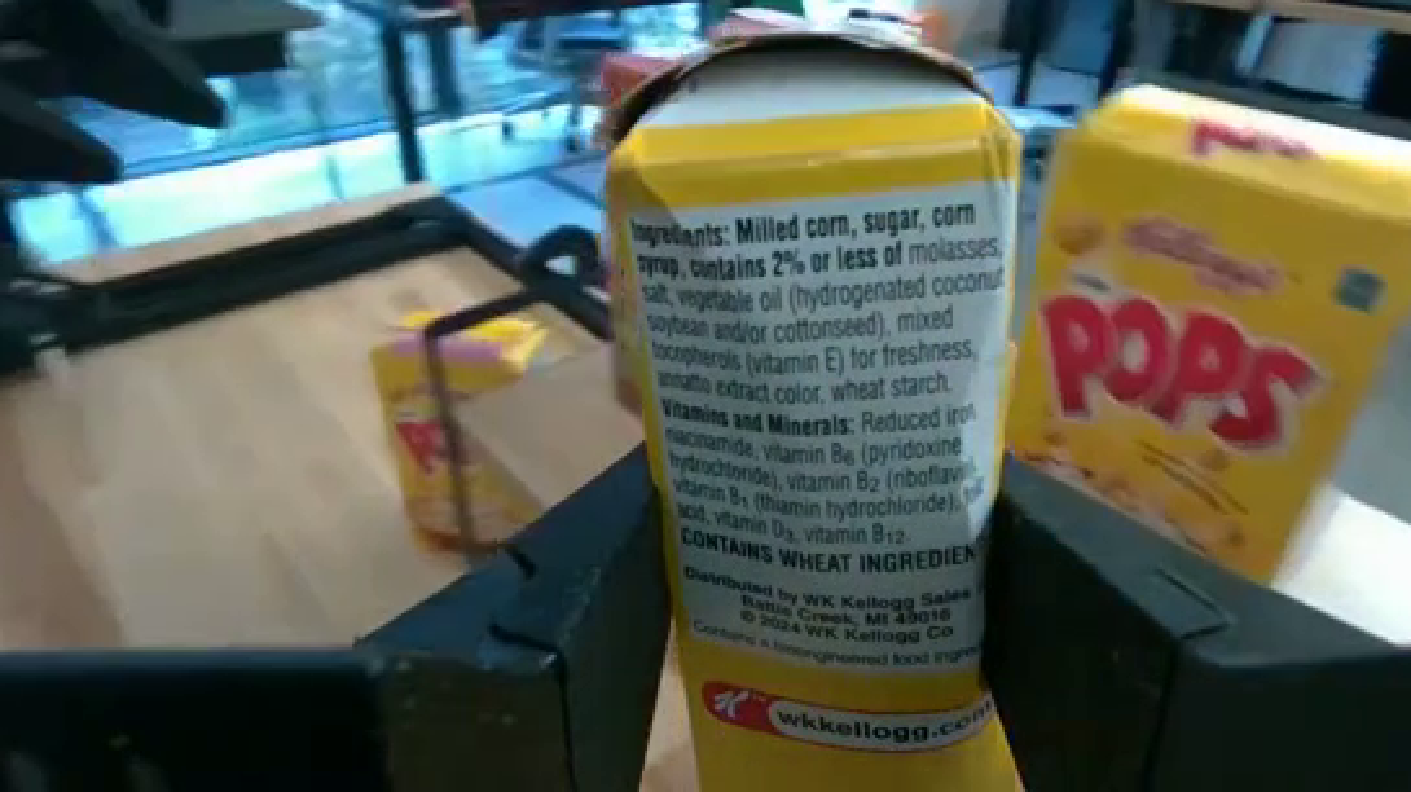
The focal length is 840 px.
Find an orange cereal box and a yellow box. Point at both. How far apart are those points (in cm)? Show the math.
Orange cereal box: pixel (1256, 234), depth ~ 16.6 cm
Yellow box: pixel (814, 161), depth ~ 7.4 cm
Offset in the image plane ~ 9.6 cm
Depth offset = 16.6 - 7.4 = 9.2 cm
Distance = sqrt(offset in the image plane**2 + depth offset**2) = sqrt(9.6**2 + 9.2**2) = 13.3 cm
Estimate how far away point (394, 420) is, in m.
0.399
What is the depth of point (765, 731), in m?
0.093
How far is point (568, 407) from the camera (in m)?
0.301
